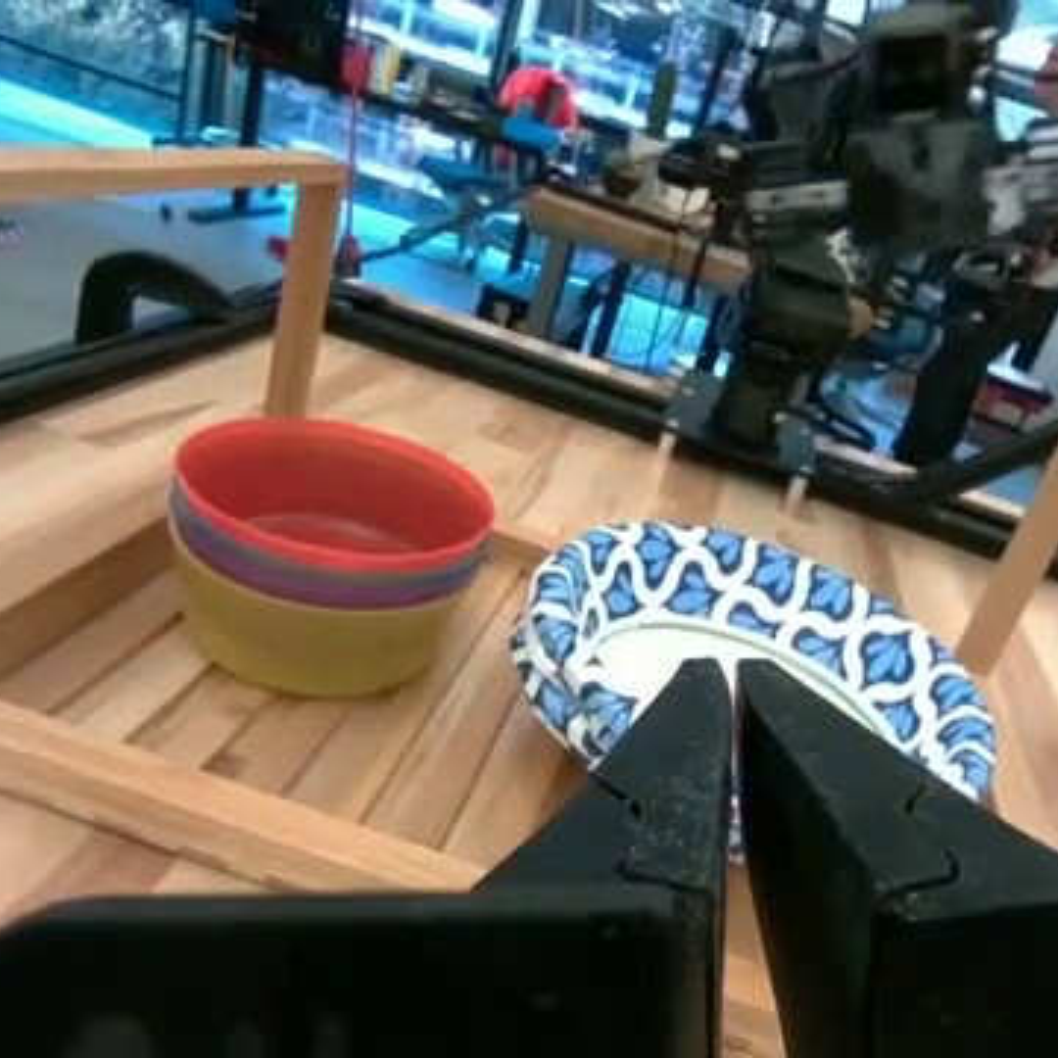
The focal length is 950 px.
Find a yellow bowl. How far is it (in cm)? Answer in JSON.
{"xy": [312, 650], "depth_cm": 34.6}
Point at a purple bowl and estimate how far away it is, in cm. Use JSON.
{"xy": [330, 589], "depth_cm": 33.1}
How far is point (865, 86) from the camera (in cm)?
50.2
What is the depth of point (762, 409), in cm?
75.3
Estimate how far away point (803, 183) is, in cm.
52.5
